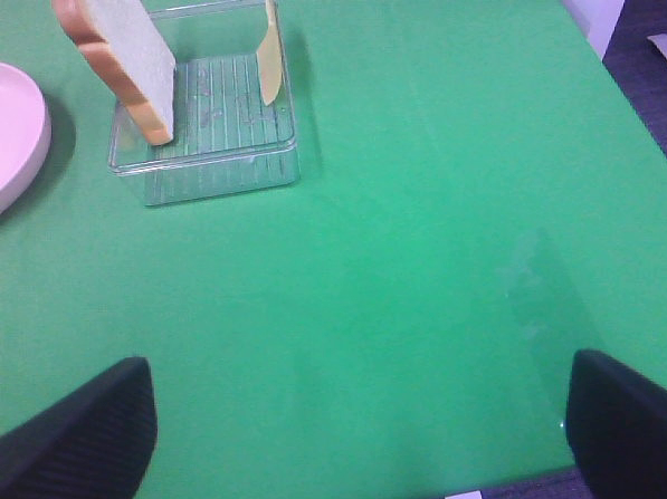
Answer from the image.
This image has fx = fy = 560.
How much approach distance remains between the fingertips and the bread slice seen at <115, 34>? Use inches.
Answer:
Approximately 12.8 in.
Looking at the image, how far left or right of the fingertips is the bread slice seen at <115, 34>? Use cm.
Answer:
It's 16.3 cm left.
